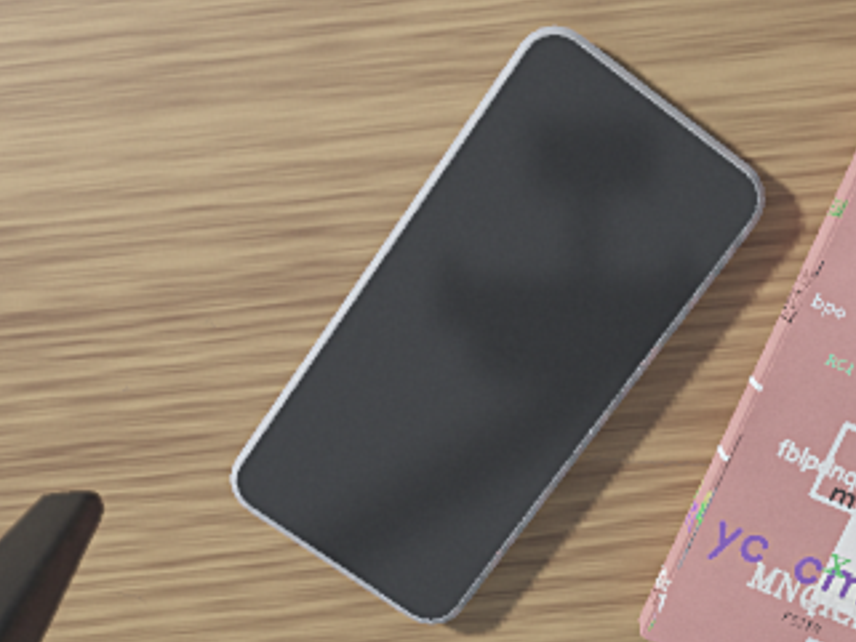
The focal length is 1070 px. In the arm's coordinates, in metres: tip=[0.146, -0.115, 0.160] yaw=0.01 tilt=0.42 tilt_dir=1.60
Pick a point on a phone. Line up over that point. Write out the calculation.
Phone: pixel (497, 326)
Where the gripper would land: (549, 309)
Error right in the picture: about -0.013 m
Error up in the picture: about -0.004 m
Picture right, in the arm's axes = (cos(yaw), sin(yaw)) = (cos(0.01), sin(0.01)) = (1.000, 0.010)
Picture up, in the arm's axes = (-sin(yaw), cos(yaw)) = (-0.010, 1.000)
Move = error right * picture right + error up * picture up = -0.013 * (1.000, 0.010) + (-0.004) * (-0.010, 1.000) = (-0.013, -0.004) m
Target = tip + move = (0.146, -0.115) + (-0.013, -0.004) = (0.133, -0.119) m
Length of the move = sqrt((-0.013)^2 + (-0.004)^2) = 0.014 m
Lined up before the move (within 0.02 m)? 0.014 < 0.02, so yes
